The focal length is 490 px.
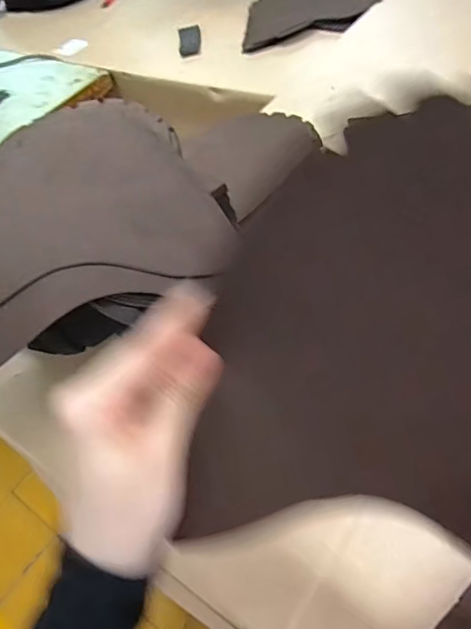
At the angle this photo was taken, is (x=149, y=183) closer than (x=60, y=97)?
Yes

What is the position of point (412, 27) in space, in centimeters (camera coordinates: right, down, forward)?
(34.2, -55.4, 94.7)

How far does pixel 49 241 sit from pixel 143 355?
0.783ft

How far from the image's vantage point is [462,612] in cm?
31.2

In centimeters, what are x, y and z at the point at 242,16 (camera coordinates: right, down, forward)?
(1.7, -70.6, 116.4)

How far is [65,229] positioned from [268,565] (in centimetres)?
32.1

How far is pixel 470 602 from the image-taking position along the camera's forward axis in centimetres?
31.3

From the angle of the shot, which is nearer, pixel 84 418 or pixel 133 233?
pixel 84 418

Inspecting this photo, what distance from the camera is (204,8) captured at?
123.0 cm

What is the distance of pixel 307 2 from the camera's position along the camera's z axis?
1083 mm

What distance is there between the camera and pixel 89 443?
0.705 feet

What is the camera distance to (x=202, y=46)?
1.131 metres

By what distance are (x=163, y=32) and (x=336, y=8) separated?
416 millimetres

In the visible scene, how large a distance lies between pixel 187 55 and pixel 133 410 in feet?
3.609

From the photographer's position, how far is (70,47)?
49.07 inches

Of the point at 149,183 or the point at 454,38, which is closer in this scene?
the point at 149,183

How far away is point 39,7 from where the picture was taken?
150.1 centimetres

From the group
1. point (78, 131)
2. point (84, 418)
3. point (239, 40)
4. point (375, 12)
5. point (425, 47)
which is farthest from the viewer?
point (239, 40)

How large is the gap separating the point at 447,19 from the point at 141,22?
28.70 inches

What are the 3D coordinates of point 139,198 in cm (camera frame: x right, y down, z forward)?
(-8.3, -10.1, 42.8)

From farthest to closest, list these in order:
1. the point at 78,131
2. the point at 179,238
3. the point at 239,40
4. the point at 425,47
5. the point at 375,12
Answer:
the point at 239,40, the point at 375,12, the point at 425,47, the point at 78,131, the point at 179,238

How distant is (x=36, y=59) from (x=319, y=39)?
689mm

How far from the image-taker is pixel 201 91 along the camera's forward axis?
1005 mm
